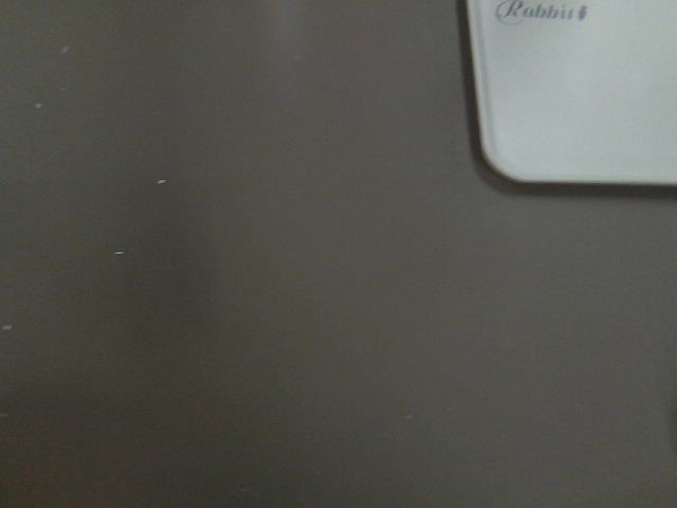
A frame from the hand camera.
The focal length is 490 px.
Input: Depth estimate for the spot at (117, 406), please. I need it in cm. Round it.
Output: 30 centimetres
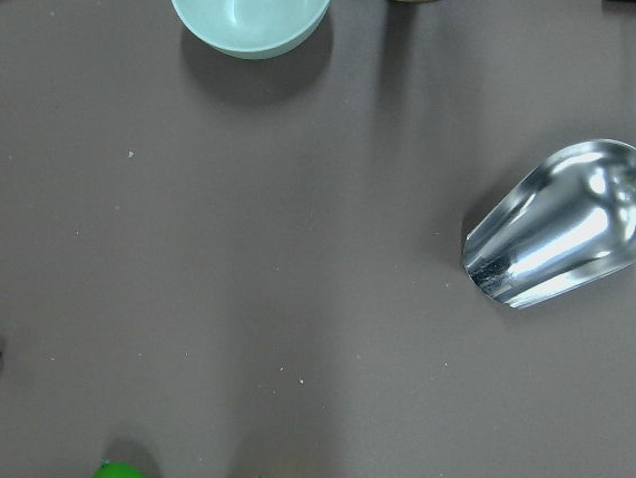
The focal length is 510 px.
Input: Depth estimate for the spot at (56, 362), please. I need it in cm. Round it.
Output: 45 centimetres
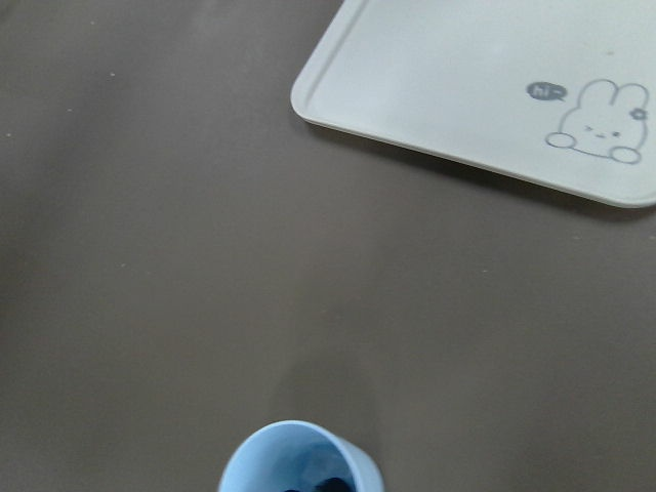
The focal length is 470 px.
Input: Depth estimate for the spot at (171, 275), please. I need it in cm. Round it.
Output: 41 centimetres
